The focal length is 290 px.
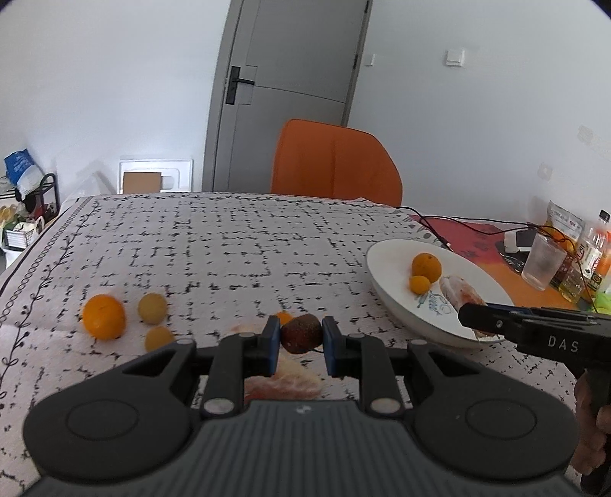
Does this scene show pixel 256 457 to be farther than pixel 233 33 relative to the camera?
No

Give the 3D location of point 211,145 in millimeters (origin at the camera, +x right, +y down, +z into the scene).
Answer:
(-541, -643, 1523)

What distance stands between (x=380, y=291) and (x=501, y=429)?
231mm

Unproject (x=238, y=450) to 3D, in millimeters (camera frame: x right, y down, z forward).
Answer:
(-13, 38, 45)

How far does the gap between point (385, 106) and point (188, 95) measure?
43.54 inches

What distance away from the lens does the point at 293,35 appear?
4.340ft

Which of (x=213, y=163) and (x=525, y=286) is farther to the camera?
(x=213, y=163)

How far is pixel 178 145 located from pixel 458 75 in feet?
4.920

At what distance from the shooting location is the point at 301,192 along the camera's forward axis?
30.83 inches

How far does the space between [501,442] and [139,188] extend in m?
1.768

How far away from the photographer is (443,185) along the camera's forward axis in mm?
1060

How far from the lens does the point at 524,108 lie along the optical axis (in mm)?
643

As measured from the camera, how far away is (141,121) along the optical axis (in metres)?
1.304

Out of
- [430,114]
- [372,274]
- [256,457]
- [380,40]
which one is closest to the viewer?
[256,457]

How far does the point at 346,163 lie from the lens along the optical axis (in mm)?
883

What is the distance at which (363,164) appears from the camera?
0.897 meters

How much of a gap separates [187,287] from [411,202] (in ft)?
3.952

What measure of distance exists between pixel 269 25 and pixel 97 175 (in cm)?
130.5

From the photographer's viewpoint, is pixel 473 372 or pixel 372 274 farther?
pixel 372 274

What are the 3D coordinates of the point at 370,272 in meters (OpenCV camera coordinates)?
(0.069, 0.017, 0.287)

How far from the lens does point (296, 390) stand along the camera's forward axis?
177 mm

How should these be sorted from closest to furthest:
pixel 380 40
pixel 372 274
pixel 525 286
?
pixel 372 274, pixel 525 286, pixel 380 40

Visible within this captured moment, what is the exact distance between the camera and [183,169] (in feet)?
5.006
